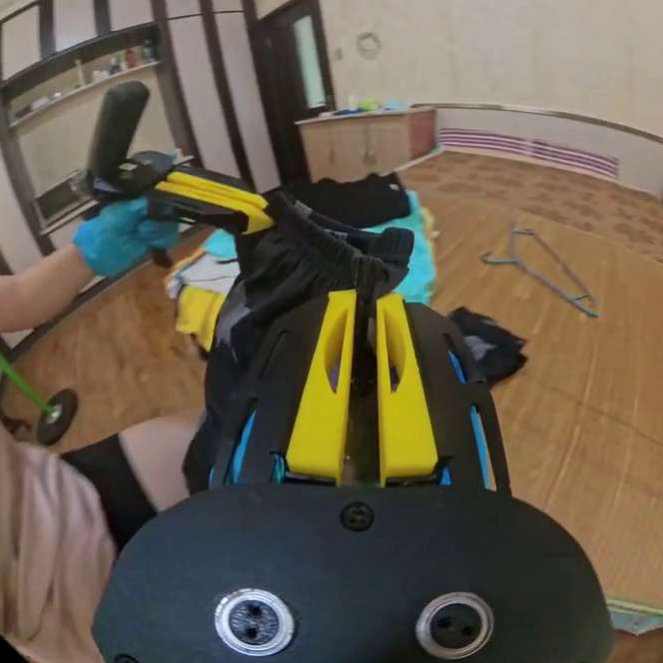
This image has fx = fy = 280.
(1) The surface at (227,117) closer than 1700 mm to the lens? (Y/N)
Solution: N
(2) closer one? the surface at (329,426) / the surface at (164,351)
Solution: surface at (329,426)
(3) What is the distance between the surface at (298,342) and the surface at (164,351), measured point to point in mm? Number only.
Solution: 1674
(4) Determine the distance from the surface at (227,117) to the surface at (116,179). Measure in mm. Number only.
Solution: 3071
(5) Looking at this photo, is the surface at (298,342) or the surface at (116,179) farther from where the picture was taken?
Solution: surface at (116,179)
